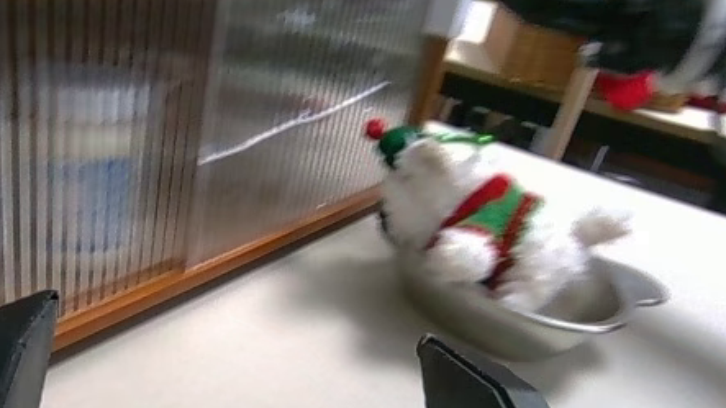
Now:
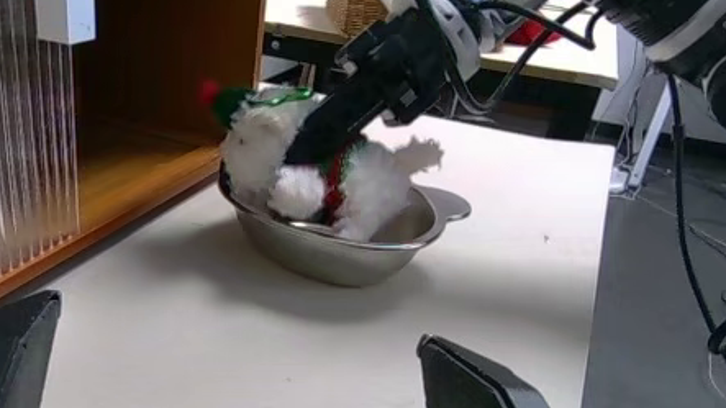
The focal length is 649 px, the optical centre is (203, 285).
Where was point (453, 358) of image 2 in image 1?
on the gripper
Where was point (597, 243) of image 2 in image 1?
out of view
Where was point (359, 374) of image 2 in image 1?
out of view
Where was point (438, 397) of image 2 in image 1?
on the gripper
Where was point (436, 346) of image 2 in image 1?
on the gripper
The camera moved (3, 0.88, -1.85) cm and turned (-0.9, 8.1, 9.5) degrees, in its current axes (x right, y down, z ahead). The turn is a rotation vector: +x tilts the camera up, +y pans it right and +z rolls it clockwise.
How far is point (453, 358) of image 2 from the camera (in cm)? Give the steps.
Match in image 1: it moves with the camera, so can't triangulate
Depth by eye ~ 9.9 cm
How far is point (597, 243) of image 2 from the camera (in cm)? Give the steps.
Match in image 1: out of view, so can't triangulate
Depth by eye ~ 43.2 cm
